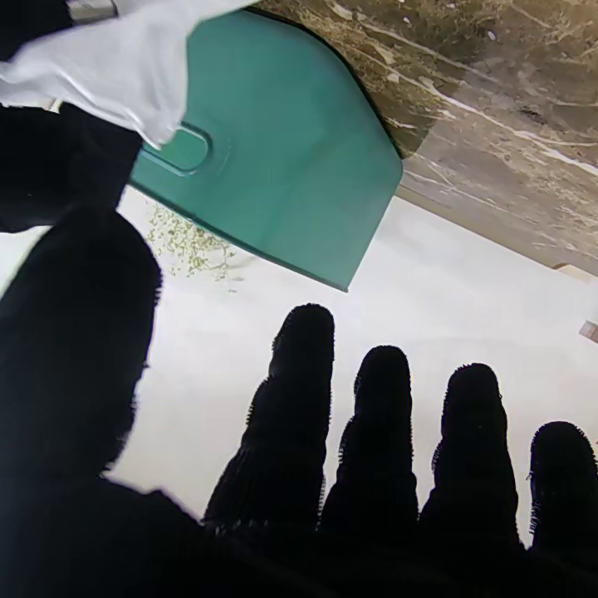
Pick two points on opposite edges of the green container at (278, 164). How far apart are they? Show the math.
True size ≈ 14.5 cm
Edges: (230, 242), (325, 45)
Apparent size = √((325 - 230)² + (242 - 45)²) = 219 px
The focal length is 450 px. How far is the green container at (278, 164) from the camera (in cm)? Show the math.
Depth = focal length · true size / apparent size = 450 · 14.5 / 219 = 29.8 cm
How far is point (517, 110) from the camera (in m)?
0.26
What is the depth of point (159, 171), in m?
0.29
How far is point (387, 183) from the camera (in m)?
0.46
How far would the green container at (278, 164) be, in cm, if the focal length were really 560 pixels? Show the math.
Depth = focal length · true size / apparent size = 560 · 14.5 / 219 = 37.1 cm
